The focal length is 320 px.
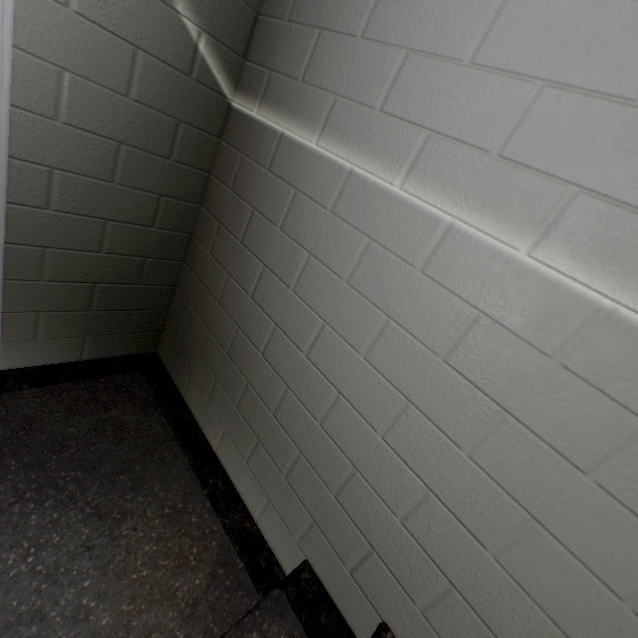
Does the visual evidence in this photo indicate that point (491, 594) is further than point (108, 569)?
No

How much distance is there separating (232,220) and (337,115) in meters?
0.66

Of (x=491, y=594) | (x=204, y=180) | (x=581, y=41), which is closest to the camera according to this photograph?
(x=581, y=41)

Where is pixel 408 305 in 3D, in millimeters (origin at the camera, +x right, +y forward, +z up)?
(267, 956, 40)

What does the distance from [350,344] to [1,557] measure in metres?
1.32

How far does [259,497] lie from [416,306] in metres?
1.14

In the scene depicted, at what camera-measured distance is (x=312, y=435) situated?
1226 millimetres

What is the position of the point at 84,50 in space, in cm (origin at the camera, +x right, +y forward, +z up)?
(-79, 107, 90)

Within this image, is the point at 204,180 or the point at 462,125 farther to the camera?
the point at 204,180

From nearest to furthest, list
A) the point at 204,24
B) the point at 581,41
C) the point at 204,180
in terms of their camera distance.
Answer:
the point at 581,41
the point at 204,24
the point at 204,180

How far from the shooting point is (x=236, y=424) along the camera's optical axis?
1541mm

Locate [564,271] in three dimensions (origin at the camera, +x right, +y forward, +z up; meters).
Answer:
(0.55, 0.71, 0.11)

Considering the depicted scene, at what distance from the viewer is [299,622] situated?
42.9 inches

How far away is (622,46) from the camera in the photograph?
0.64 m

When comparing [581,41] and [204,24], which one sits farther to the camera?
[204,24]

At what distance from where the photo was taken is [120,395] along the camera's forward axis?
170 cm

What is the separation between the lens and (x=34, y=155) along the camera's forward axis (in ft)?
3.76

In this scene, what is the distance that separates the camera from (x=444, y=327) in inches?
35.1

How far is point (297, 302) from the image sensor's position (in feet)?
4.09

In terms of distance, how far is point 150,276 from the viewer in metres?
1.72

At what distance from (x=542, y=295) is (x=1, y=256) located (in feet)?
6.03

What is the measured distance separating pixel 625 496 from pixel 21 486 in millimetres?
1851

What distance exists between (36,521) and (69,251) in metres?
1.06
